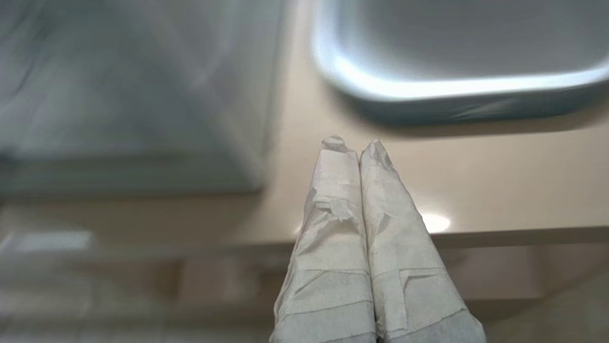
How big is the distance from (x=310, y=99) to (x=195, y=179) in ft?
0.593

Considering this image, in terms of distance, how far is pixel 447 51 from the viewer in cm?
52.0

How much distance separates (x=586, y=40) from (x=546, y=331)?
37.90 inches

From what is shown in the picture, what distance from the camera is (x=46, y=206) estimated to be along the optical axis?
538 mm

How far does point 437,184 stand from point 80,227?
1.441ft

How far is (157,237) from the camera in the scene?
0.478 metres

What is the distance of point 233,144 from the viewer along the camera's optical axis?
0.406 meters

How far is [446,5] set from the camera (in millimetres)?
561

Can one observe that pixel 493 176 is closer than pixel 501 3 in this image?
Yes

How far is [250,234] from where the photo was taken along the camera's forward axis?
45.4 cm

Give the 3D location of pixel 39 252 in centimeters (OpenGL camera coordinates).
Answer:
(-33.1, -10.2, -50.6)

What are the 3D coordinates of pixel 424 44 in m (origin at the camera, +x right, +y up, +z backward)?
(0.162, 0.171, -0.534)

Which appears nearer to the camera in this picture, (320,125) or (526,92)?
(526,92)

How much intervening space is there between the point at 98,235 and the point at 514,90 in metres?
0.508

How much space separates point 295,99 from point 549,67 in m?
0.316

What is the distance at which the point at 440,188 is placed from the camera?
430mm

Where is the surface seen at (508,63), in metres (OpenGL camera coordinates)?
(0.255, 0.135, -0.488)

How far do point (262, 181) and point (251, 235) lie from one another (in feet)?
0.224

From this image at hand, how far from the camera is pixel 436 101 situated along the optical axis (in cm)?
42.9

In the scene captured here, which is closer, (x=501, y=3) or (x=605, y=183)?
(x=605, y=183)

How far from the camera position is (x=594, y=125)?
1.388 feet
